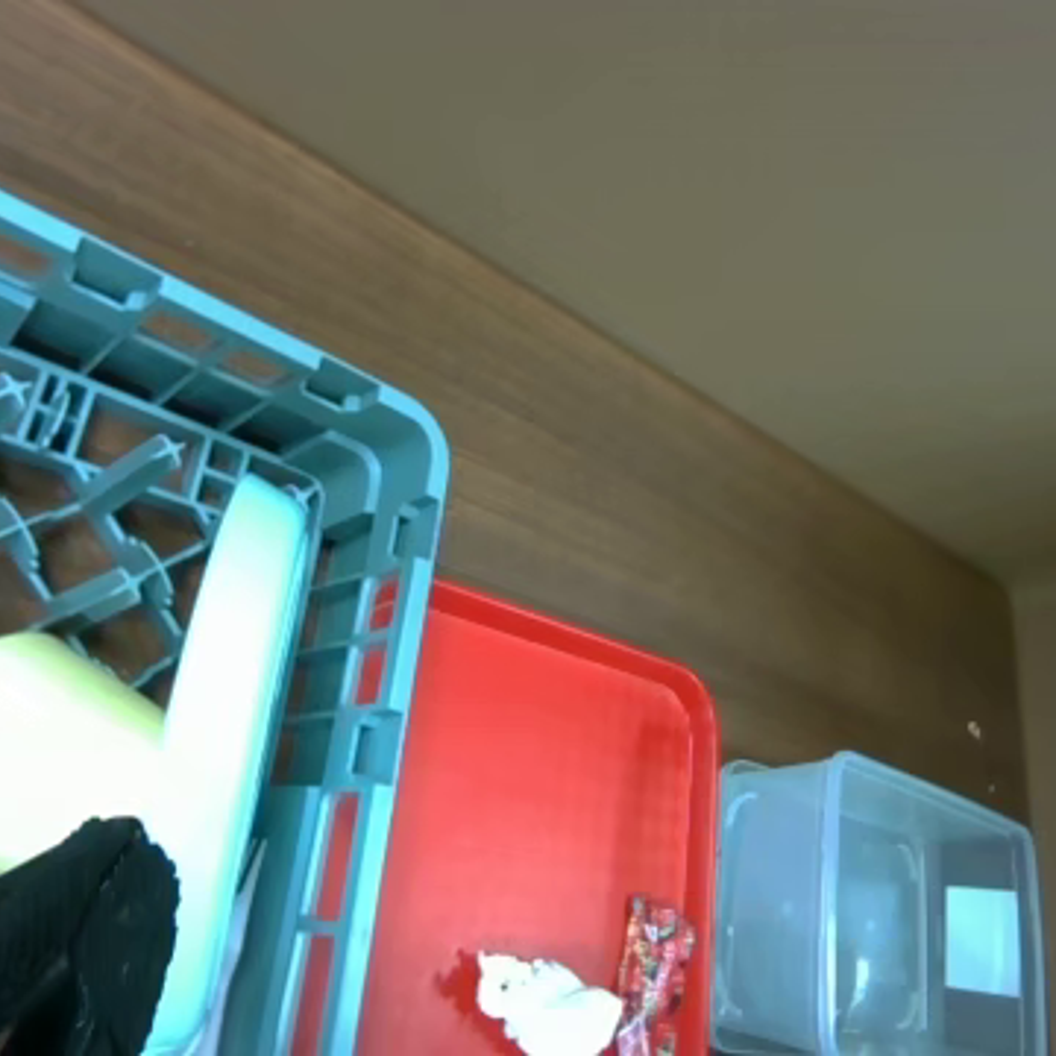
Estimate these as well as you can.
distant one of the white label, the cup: The white label
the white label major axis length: 8.0 cm
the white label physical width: 5.7 cm
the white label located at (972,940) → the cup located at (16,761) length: 71.8 cm
